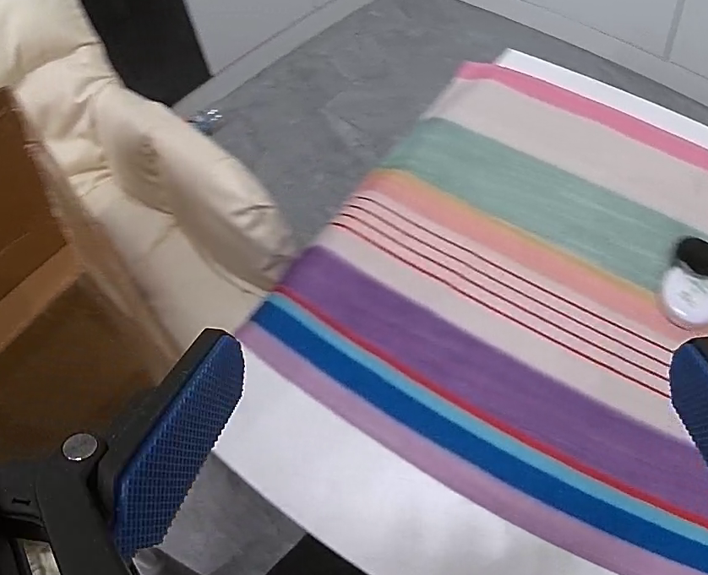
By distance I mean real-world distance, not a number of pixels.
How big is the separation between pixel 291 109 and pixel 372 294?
958 millimetres

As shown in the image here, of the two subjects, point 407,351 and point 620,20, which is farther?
point 620,20

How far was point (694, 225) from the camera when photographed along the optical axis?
408 millimetres

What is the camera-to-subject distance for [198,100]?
1.283 meters

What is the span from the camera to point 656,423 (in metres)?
0.336

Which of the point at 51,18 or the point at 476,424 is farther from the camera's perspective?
the point at 51,18

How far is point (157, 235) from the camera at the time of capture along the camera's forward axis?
0.572m

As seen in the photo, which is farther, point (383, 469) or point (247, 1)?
point (247, 1)

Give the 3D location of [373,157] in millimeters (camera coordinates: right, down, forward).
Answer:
(42, -288, 1136)

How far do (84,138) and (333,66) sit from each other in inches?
35.04

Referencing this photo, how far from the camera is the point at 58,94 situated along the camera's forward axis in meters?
0.554

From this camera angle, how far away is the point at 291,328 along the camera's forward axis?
0.434 meters

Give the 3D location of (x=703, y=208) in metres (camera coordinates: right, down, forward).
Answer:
(0.331, -0.065, 0.414)

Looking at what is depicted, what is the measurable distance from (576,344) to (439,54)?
1.126m

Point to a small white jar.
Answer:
(691,293)

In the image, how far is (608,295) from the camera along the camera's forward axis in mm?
395

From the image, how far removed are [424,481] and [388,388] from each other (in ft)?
0.253

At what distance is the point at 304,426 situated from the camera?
39.2 centimetres
